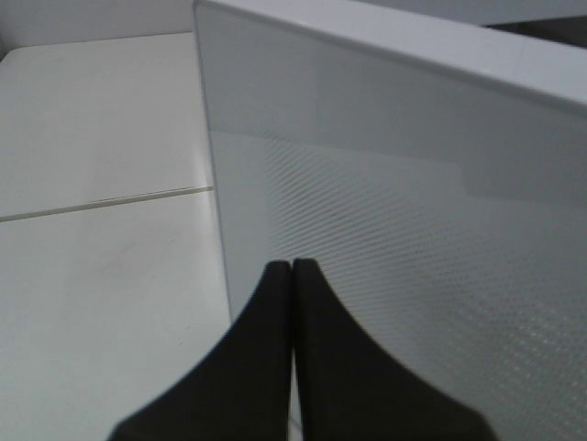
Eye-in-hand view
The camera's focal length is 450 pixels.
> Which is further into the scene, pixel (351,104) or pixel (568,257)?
Farther: pixel (351,104)
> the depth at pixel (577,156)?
Around 10.0 cm.
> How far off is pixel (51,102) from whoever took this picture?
Close to 71.6 cm.
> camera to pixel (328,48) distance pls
Roughly 14.4 cm from the viewpoint.
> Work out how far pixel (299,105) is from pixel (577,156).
Roughly 9.3 cm.
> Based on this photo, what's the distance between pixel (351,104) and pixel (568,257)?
Best guess: 7.4 cm.
